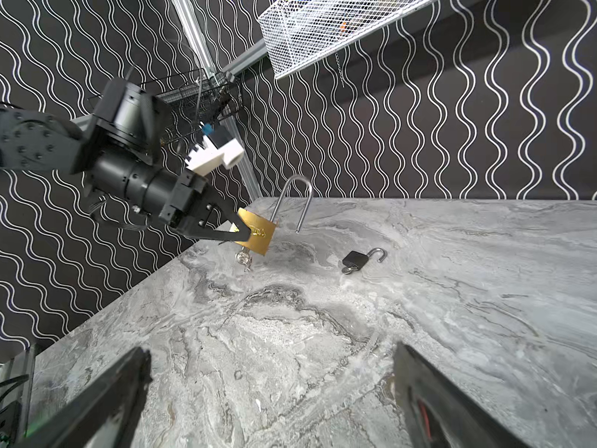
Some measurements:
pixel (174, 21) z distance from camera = 70.8 cm.
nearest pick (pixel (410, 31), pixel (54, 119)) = Pixel (54, 119).
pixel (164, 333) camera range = 42.8 cm.
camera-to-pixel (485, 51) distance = 42.3 cm.
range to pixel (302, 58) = 46.4 cm.
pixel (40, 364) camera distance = 45.9 cm.
